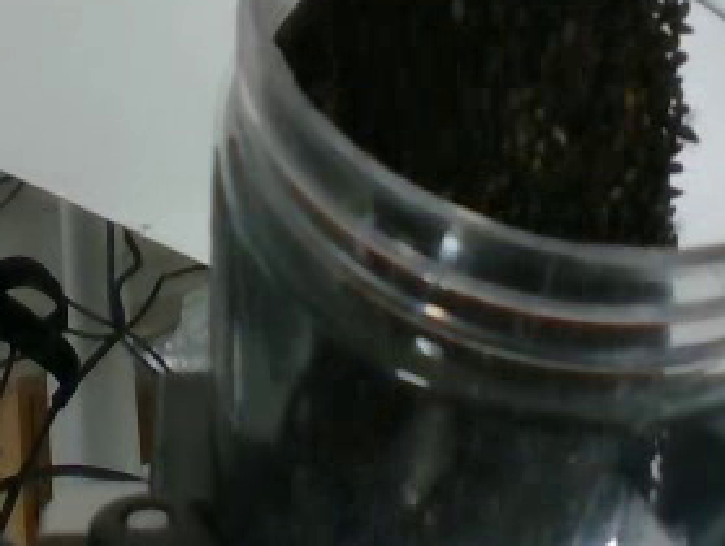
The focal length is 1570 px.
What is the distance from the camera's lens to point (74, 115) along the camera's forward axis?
17.08 inches

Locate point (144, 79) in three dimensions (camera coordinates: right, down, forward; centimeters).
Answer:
(-5.9, -5.3, 42.3)

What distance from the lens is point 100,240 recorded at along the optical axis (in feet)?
3.03

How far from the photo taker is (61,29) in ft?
1.31

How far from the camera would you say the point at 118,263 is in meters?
0.91

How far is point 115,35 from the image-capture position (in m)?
0.40

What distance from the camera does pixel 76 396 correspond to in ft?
2.87

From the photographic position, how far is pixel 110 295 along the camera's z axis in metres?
0.89

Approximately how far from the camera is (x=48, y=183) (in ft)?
1.53

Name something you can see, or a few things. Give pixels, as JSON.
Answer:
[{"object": "jar", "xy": [521, 308]}]

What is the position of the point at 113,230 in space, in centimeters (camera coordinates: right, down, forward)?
(-14.6, -2.5, 91.0)
